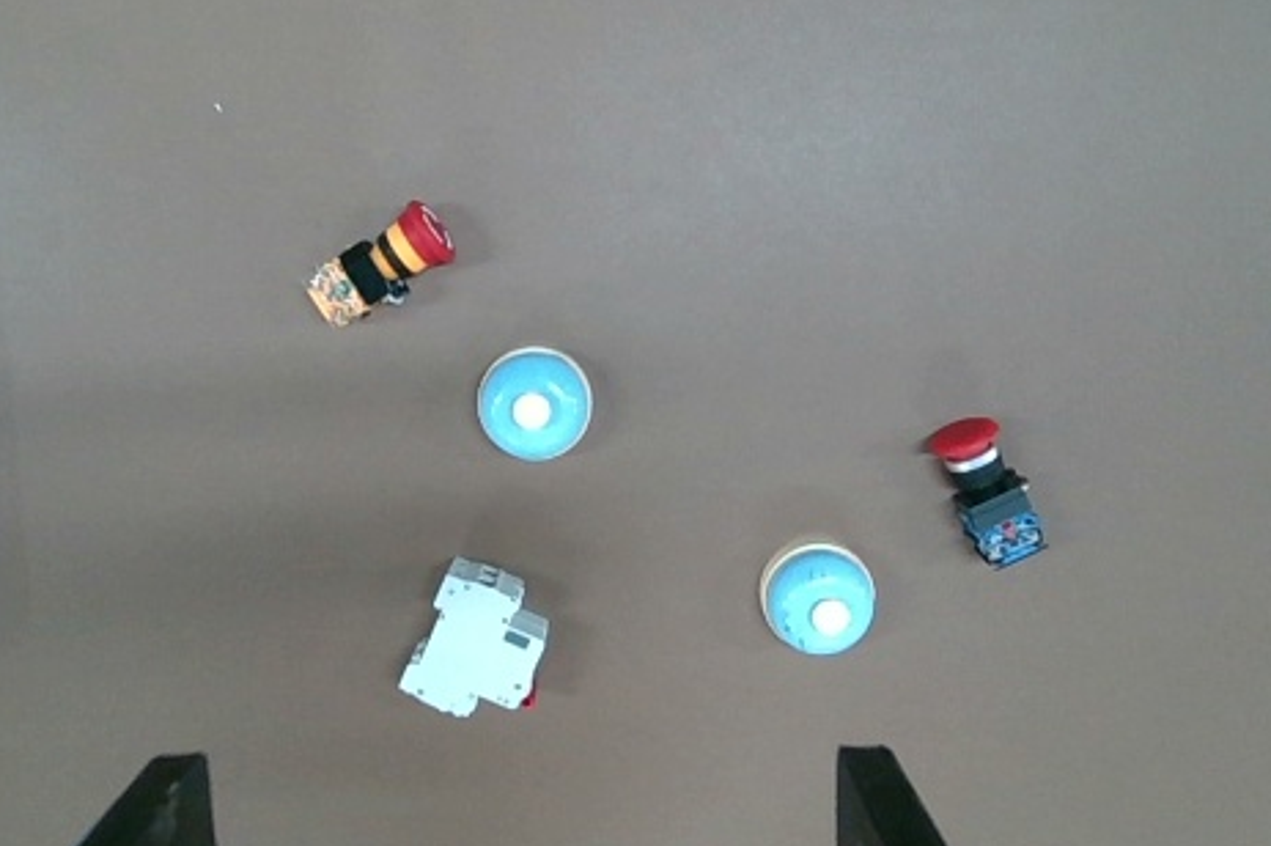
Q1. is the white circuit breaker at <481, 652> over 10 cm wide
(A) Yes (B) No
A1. (B)

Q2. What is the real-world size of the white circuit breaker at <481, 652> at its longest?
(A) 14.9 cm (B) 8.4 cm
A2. (B)

